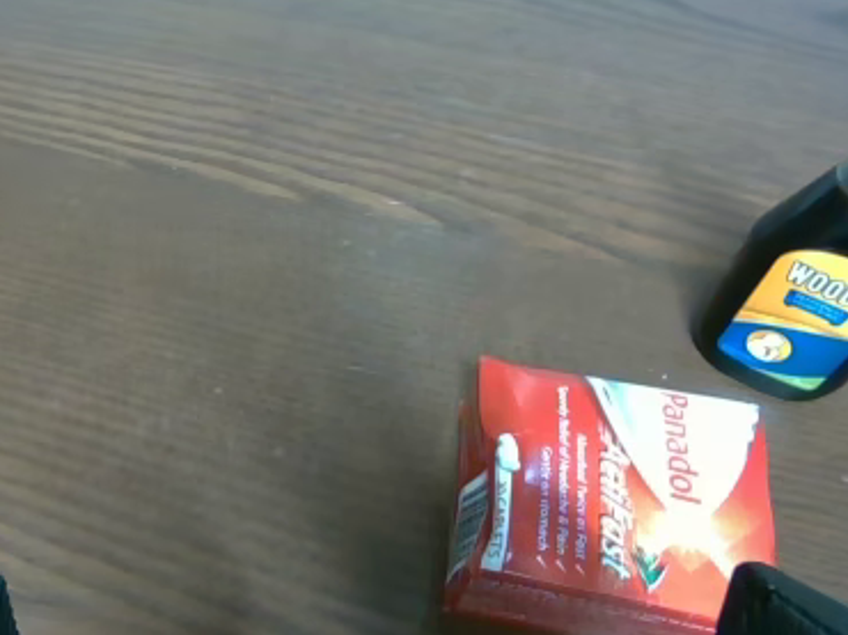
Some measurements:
(1) Would the red box at (x=610, y=489) get closer to the centre if the camera's view shifted left?
Solution: no
(2) To bring the bottle at (x=830, y=280) and the gripper together by moving only the gripper, which way should it go in the camera view: left or right?
Solution: right
